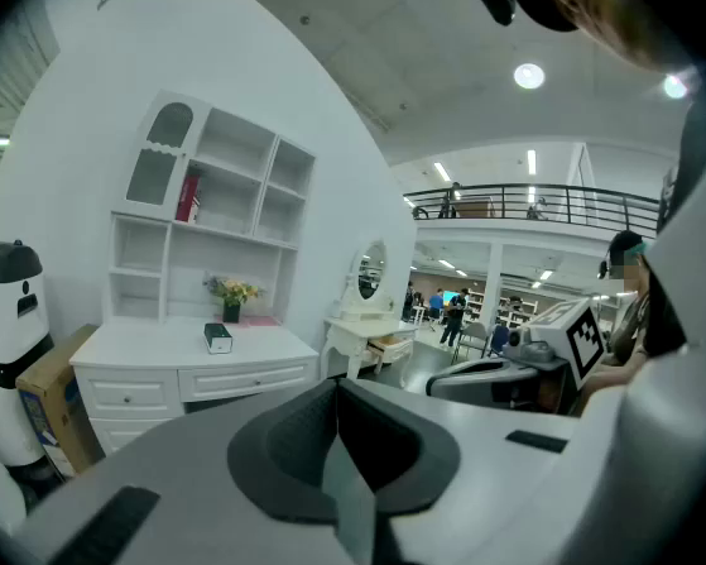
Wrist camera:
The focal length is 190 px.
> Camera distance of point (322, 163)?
1.410 m
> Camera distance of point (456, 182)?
4.768 m
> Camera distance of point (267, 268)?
1.253 m
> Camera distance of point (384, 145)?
4.653 m
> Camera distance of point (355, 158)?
1.657 m
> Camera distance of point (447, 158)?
4.471 m
